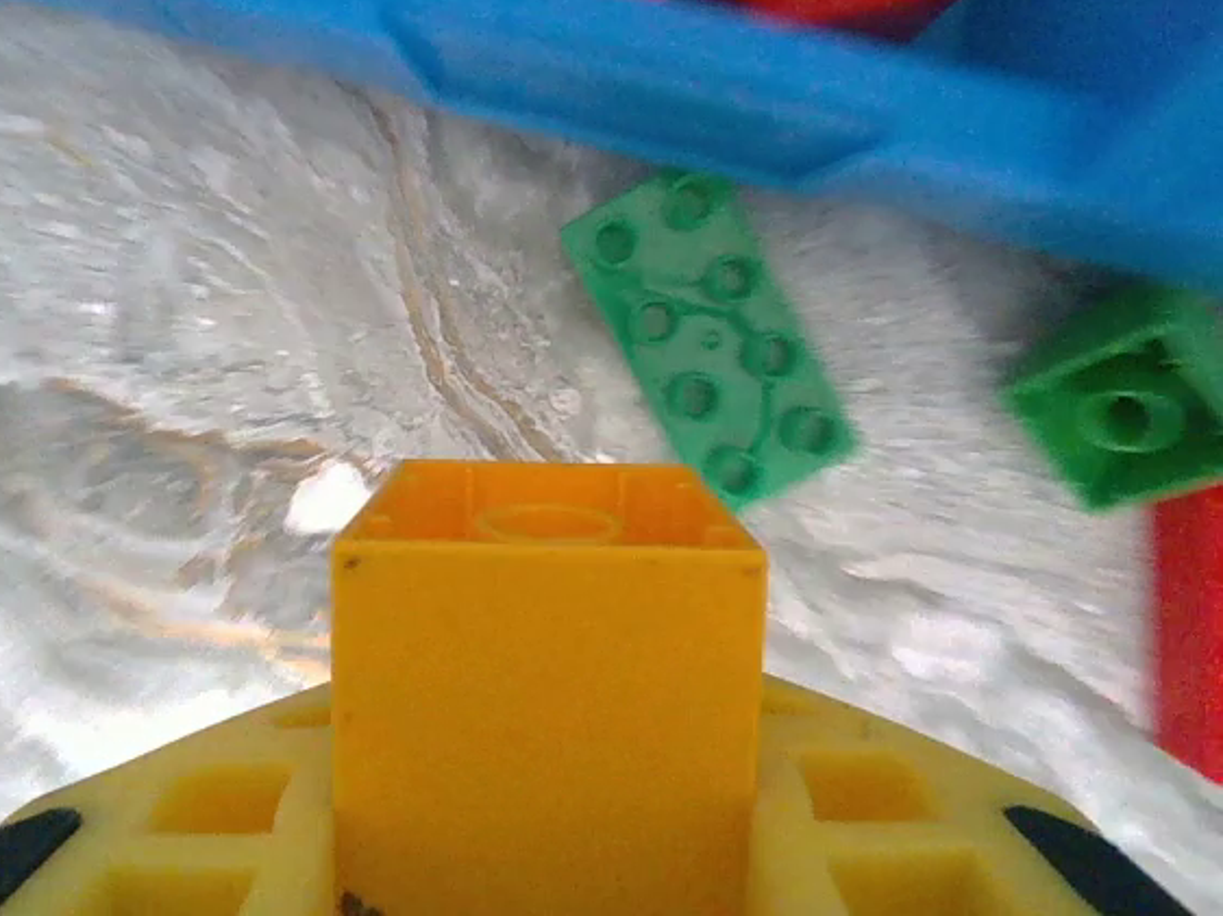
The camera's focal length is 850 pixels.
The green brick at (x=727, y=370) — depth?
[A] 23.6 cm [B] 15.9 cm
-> B
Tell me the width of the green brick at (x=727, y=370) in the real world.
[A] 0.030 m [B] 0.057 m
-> A
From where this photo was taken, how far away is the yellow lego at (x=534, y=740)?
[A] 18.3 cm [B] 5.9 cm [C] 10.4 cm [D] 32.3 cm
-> B
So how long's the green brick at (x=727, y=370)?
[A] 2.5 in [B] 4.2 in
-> A
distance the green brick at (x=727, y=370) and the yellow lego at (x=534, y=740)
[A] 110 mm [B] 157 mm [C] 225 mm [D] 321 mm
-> A
